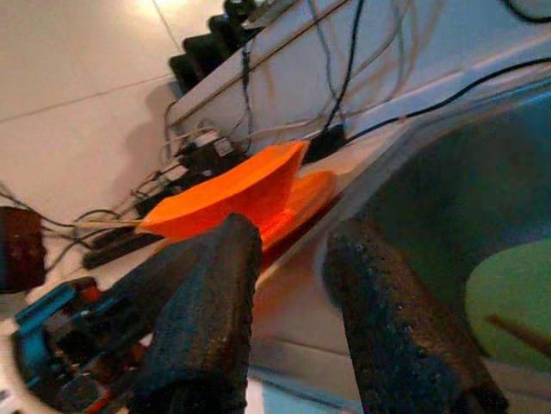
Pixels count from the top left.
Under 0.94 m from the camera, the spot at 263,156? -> yes
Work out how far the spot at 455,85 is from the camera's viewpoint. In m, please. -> around 0.443 m
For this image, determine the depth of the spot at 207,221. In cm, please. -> around 28.9 cm
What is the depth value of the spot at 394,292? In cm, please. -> around 6.6 cm
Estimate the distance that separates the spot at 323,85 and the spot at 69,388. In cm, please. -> around 53.3 cm
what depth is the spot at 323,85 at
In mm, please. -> around 568 mm
